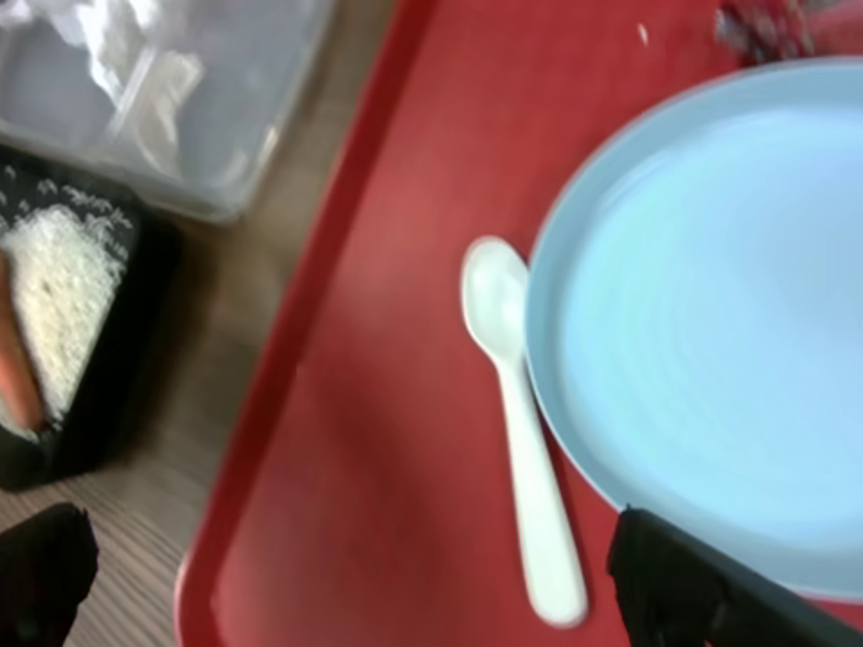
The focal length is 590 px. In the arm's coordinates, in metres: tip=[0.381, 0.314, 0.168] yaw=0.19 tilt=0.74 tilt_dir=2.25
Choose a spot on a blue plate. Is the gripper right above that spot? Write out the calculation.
Blue plate: pixel (727, 308)
Spot straight below the gripper: (509, 482)
Offset right in the picture ≈ 0.087 m
Offset up in the picture ≈ 0.068 m
Picture right, in the arm's axes = (cos(yaw), sin(yaw)) = (cos(0.19), sin(0.19)) = (0.982, 0.189)
Picture up, in the arm's axes = (-sin(yaw), cos(yaw)) = (-0.189, 0.982)
Move = offset right × picture right + offset up × picture up = 0.087 × (0.982, 0.189) + 0.068 × (-0.189, 0.982) = (0.073, 0.083) m
New position = tip + move = (0.381, 0.314) + (0.073, 0.083) = (0.454, 0.397) m
Length of the move = √(0.073² + 0.083²) = 0.111 m
Lined up (within 0.02 m)? 0.111 ≥ 0.02, so no
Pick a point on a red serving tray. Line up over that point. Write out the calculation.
Red serving tray: pixel (356, 549)
Spot straight below the gripper: (509, 482)
Offset right in the picture ≈ -0.072 m
Offset up in the picture ≈ -0.033 m
Picture right, in the arm's axes = (cos(yaw), sin(yaw)) = (cos(0.19), sin(0.19)) = (0.982, 0.189)
Picture up, in the arm's axes = (-sin(yaw), cos(yaw)) = (-0.189, 0.982)
Move = offset right × picture right + offset up × picture up = -0.072 × (0.982, 0.189) + (-0.033) × (-0.189, 0.982) = (-0.064, -0.046) m
New position = tip + move = (0.381, 0.314) + (-0.064, -0.046) = (0.317, 0.268) m
Length of the move = √((-0.064)² + (-0.046)²) = 0.079 m
Lined up already (within 0.02 m)? 0.079 ≥ 0.02, so no
